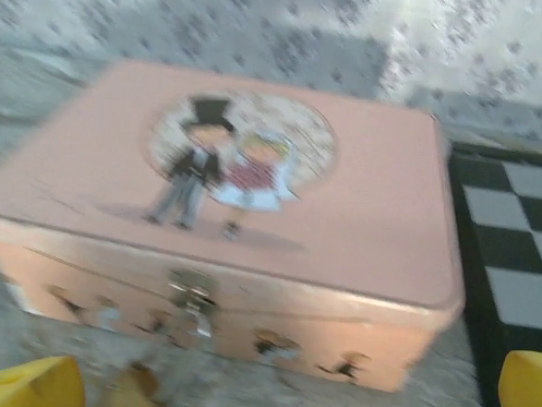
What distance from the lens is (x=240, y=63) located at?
506mm

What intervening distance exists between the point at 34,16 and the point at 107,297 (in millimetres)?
452

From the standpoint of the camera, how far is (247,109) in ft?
0.940

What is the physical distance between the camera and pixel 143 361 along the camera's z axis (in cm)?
24.3

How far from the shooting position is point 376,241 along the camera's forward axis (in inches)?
8.13

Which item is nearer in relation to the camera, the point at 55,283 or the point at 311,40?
the point at 55,283

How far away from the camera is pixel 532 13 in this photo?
40.8cm

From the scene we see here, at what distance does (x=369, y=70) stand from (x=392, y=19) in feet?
0.193

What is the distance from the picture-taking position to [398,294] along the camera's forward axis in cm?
18.4

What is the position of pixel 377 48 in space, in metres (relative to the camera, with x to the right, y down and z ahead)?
(0.116, -0.168, 0.461)

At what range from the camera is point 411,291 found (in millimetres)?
185

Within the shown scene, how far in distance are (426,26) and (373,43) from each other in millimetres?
56

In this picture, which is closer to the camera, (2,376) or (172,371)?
(2,376)

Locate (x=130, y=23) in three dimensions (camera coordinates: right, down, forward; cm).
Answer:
(-16.3, -20.9, 50.4)

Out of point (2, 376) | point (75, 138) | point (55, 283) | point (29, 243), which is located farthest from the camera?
point (75, 138)

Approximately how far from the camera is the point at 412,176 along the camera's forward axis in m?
0.247

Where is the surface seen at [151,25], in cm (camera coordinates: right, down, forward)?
(-13.8, -20.5, 50.0)

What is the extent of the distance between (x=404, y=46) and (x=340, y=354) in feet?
1.176

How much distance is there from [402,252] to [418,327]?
0.117 feet

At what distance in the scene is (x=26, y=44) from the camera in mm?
548

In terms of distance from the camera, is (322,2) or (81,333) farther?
(322,2)

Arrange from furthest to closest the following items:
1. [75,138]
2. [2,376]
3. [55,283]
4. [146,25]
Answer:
[146,25] → [75,138] → [55,283] → [2,376]

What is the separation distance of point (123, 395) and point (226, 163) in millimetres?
132
